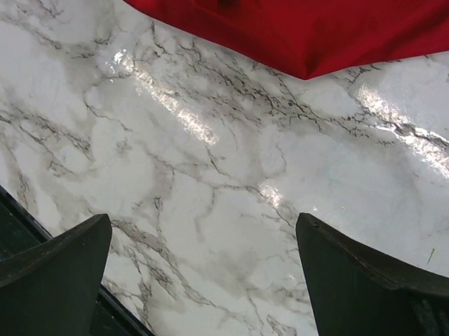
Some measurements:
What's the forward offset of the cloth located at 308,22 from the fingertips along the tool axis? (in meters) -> Approx. 0.154 meters.
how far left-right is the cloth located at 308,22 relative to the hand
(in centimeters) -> Right by 7.2 centimeters.
